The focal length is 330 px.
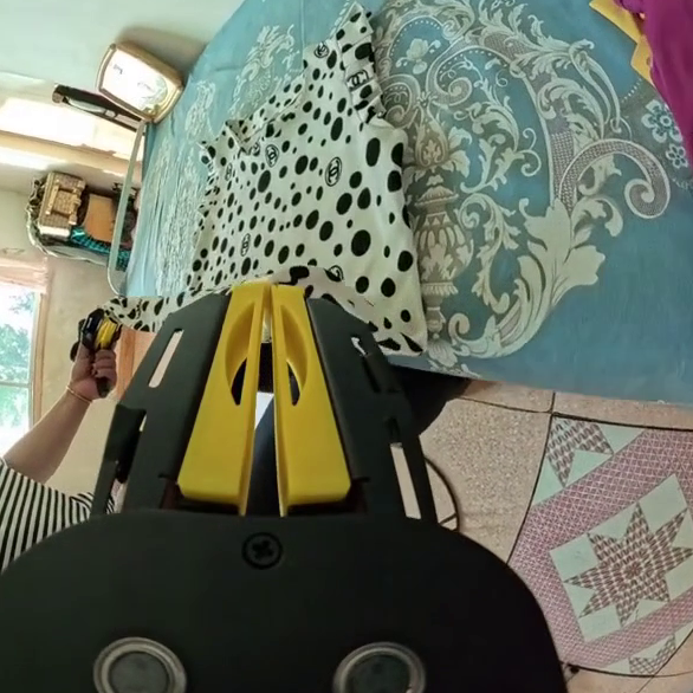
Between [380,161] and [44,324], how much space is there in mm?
4912

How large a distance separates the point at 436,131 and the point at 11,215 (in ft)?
16.763

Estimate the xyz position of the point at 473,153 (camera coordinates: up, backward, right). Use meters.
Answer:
(0.230, -0.363, 0.172)

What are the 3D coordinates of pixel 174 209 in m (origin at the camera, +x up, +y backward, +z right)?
(0.569, -1.173, -0.708)

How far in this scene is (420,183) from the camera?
0.421 m

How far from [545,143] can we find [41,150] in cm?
394.7

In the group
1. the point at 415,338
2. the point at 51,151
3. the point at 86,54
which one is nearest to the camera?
the point at 415,338

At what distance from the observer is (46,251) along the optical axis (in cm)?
265.0

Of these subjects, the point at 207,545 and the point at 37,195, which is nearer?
the point at 207,545

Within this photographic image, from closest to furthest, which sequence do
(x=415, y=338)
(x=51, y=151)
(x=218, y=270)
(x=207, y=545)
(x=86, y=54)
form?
1. (x=207, y=545)
2. (x=415, y=338)
3. (x=218, y=270)
4. (x=86, y=54)
5. (x=51, y=151)

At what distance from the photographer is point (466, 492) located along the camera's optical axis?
1.109 m

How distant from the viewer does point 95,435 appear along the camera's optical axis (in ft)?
12.250

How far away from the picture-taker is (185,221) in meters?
1.069

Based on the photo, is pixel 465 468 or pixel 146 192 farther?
pixel 146 192

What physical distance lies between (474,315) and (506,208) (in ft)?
0.410

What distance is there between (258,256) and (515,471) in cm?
100.2

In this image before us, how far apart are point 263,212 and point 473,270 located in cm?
48.7

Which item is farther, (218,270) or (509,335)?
(218,270)

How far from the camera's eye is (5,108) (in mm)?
1241

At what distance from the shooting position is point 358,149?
46.8 centimetres

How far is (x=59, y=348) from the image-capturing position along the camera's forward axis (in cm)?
341.2

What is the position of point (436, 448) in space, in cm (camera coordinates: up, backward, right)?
(-37.8, -121.4, 34.4)

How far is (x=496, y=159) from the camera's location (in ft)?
1.128
